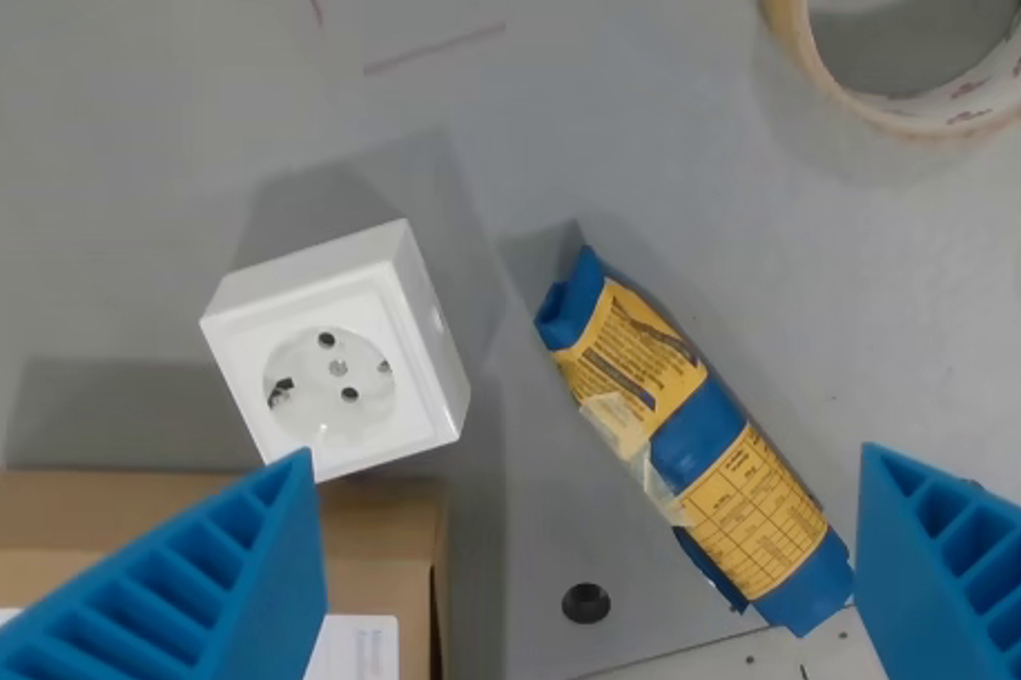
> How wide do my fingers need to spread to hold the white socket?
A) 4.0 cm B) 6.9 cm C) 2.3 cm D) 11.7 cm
B)
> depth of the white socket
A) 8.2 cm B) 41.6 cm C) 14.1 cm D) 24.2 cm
B)
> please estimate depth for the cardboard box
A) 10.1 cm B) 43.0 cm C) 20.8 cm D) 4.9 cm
B)
